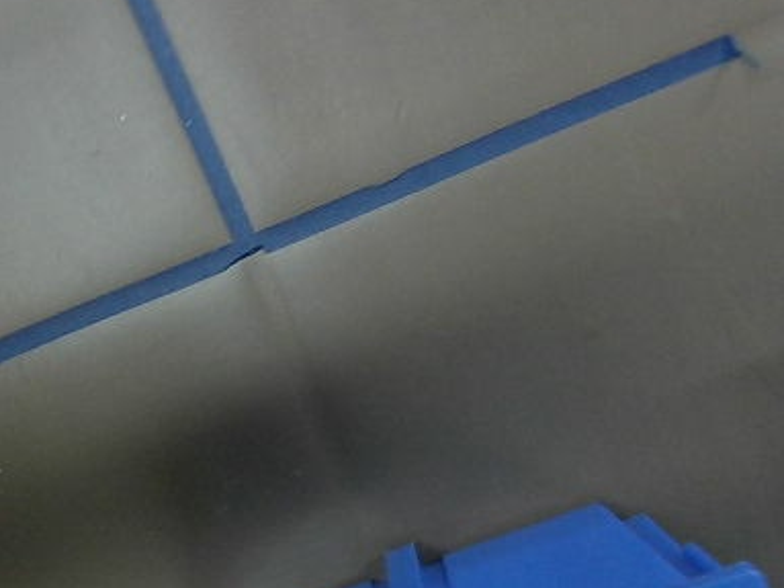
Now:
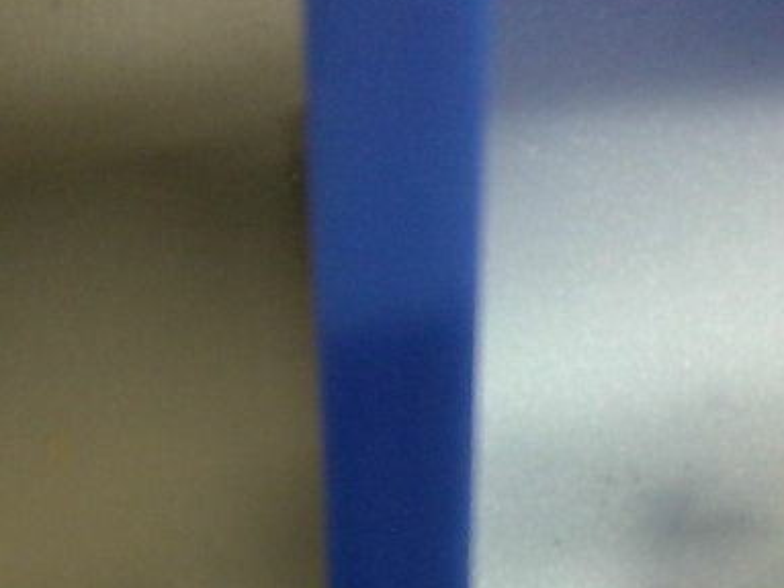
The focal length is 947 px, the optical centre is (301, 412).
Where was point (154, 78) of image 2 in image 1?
[122, 459]
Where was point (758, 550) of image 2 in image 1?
out of view
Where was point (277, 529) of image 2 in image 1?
out of view
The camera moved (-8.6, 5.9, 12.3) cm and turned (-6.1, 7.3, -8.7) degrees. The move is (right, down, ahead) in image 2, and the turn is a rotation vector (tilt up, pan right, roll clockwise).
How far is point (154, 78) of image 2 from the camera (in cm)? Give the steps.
Match in image 1: (122, 459)
Lens distortion: small
With the camera's turn undone = (122, 459) rotated by (6.1, -7.3, 8.7) degrees = (-4, 320)
Parallax in y = 320 − 78 = 242 px
Pixels from centre = 320 − 412 = -92 px
Depth = (focal length × move down − pixels from centre × move ahead) / parallax = (947 × 5.9 − (-92) × 12.3) / 242 = (5587.3 − (-1131.6)) / 242 = 6718.9 / 242 = 27.8 cm
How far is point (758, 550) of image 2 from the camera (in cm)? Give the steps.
Match in image 1: out of view, so can't triangulate
Estimated depth ≈ 31.9 cm
